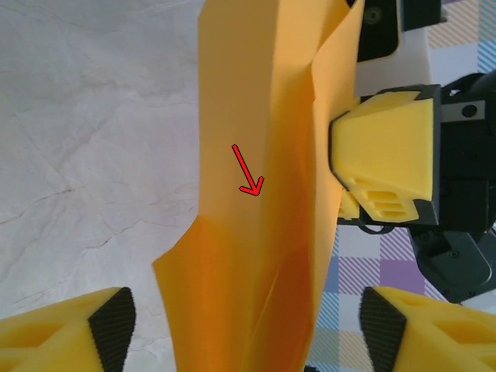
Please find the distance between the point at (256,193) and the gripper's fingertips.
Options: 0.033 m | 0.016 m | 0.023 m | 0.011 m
0.033 m
